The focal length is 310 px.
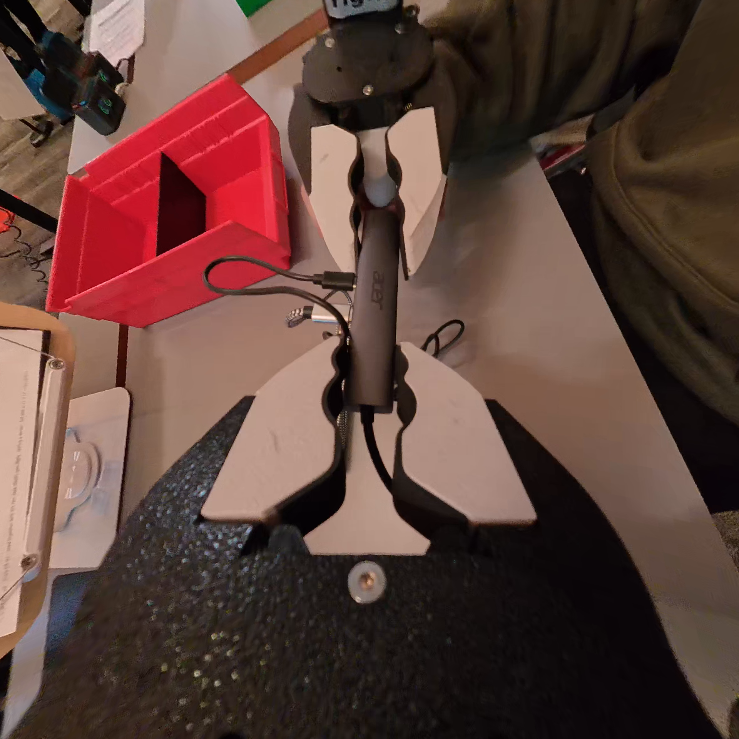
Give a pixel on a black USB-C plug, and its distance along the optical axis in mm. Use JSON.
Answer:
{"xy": [334, 280], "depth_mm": 155}

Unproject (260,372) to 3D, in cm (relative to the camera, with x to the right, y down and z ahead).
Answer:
(-13.0, 0.3, 36.9)

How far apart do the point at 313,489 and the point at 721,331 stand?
29.3 centimetres

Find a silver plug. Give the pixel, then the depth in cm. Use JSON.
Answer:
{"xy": [320, 316], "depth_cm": 15.0}

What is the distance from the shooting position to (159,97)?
0.574 metres

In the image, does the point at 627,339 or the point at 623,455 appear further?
the point at 627,339

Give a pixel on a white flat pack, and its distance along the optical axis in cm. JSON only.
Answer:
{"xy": [92, 460], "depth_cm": 42.1}

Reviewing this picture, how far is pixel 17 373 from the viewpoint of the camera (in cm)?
31.9

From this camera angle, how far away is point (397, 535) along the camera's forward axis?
274 mm

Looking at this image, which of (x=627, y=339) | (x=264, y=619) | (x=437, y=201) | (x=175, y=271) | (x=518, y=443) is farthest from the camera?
(x=175, y=271)

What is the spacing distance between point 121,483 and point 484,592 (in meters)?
0.503

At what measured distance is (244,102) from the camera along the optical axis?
14.83 inches

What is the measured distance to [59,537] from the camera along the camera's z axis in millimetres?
410

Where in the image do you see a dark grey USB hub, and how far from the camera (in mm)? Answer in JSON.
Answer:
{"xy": [373, 320], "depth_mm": 139}

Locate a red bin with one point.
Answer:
(168, 239)

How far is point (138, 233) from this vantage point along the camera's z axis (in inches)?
19.72

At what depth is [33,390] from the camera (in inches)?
12.63

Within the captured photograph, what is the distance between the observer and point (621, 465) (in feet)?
0.760

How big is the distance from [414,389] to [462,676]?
0.065m

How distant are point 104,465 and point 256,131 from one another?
0.484 metres

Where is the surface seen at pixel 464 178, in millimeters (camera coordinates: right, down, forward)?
(103, -206, 335)

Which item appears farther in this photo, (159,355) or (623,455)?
(159,355)

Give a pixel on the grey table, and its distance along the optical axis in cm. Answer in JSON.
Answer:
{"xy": [520, 360], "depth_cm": 27.4}
